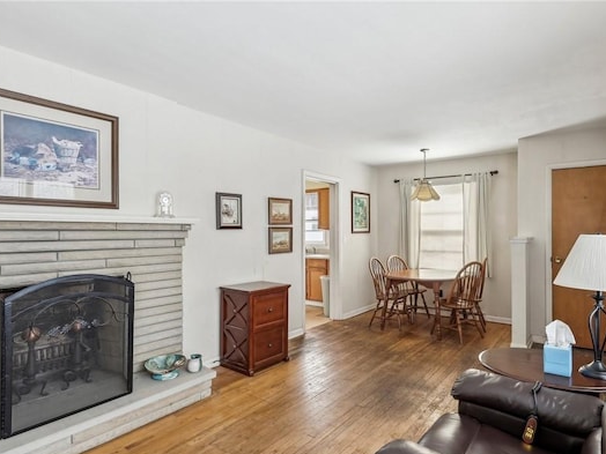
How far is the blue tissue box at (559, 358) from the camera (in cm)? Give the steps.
Endpoints: (558, 346), (558, 376)
Real size ≈ 15.1 cm
Size in pixels = 376 - 346 = 30 px
Focal length ≈ 380 px
Distance = focal length × real size / size in pixels = 380 × 15.1 / 30 = 191.3 cm
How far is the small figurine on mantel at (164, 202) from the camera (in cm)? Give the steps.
Endpoints: (165, 191), (165, 217)
Real size ≈ 21.8 cm
Size in pixels = 217 - 191 = 26 px
Distance = focal length × real size / size in pixels = 380 × 21.8 / 26 = 318.6 cm
